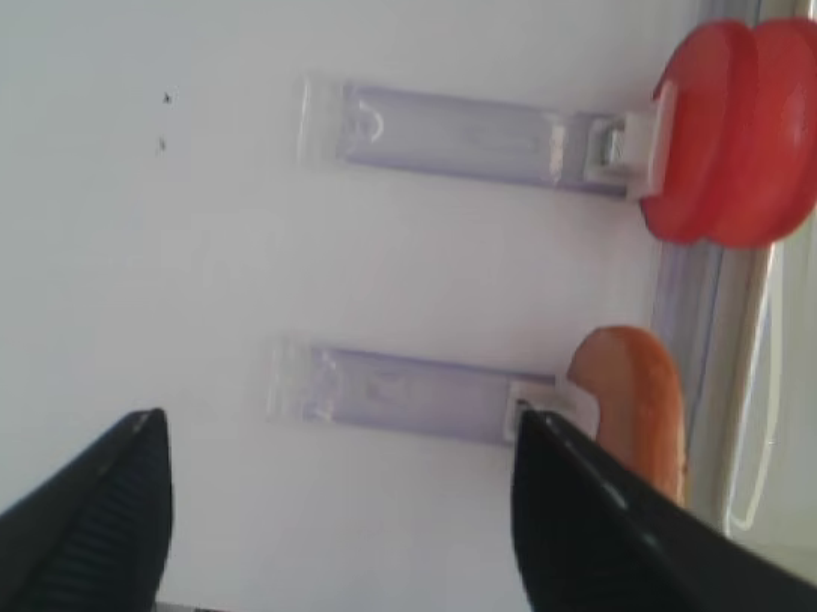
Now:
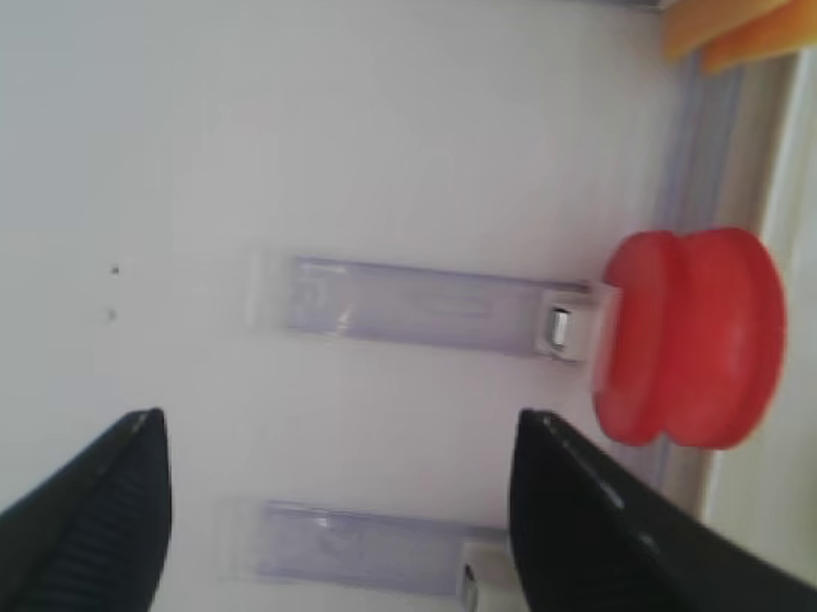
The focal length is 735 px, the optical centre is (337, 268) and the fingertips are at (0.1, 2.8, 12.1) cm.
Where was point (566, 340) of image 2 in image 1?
[619, 155]
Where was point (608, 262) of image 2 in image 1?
[666, 63]
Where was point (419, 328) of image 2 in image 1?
[469, 162]
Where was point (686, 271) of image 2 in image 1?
[752, 59]
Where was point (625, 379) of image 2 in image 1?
[680, 182]
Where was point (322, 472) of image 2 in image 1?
[369, 312]
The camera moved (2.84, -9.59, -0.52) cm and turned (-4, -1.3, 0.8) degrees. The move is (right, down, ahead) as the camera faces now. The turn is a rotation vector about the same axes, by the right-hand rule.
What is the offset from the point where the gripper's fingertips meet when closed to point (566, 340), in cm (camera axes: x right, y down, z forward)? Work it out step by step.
Match in image 1: (619, 155)
Lens distortion: small
With the camera's turn undone = (619, 155) rotated by (4, 1.3, -0.8) degrees = (640, 96)
Shift in y = 96 − 340 = -244 px
Pixels from centre = 96 − 268 = -172 px
Depth = (focal length × move down − pixels from centre × move ahead) ÷ shift = (735 × (-9.59) − (-172) × (-0.52)) ÷ (-244) = (-7048.65 − 89.44) ÷ (-244) = -7138.09 ÷ (-244) = 29.3 cm
Right of the camera = (x − centre x) × depth ÷ focal length = (566 − 337) × 29.3 ÷ 735 = 9.1 cm
Down from the camera = (y − centre y) × depth ÷ focal length = (340 − 268) × 29.3 ÷ 735 = 2.9 cm
From the fingertips = (right, down, depth) − fingertips = (9.1, 2.9, 29.3) − (0.1, 2.8, 12.1) = (9.0, 0.1, 17.2) cm
Between the fingers? no
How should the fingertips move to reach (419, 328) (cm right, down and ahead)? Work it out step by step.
Match in image 1: (469, 162)
Lens distortion: small
With the camera's turn undone = (469, 162) rotated by (4, 1.3, -0.8) degrees = (486, 106)
Shift in y = 106 − 328 = -222 px
Pixels from centre = 106 − 268 = -162 px
Depth = (focal length × move down − pixels from centre × move ahead) ÷ shift = (735 × (-9.59) − (-162) × (-0.52)) ÷ (-222) = (-7048.65 − 84.24) ÷ (-222) = -7132.89 ÷ (-222) = 32.1 cm
Right of the camera = (x − centre x) × depth ÷ focal length = (419 − 337) × 32.1 ÷ 735 = 3.6 cm
Down from the camera = (y − centre y) × depth ÷ focal length = (328 − 268) × 32.1 ÷ 735 = 2.6 cm
From the fingertips = (right, down, depth) − fingertips = (3.6, 2.6, 32.1) − (0.1, 2.8, 12.1) = (3.5, -0.2, 20.0) cm
Between the fingers? no
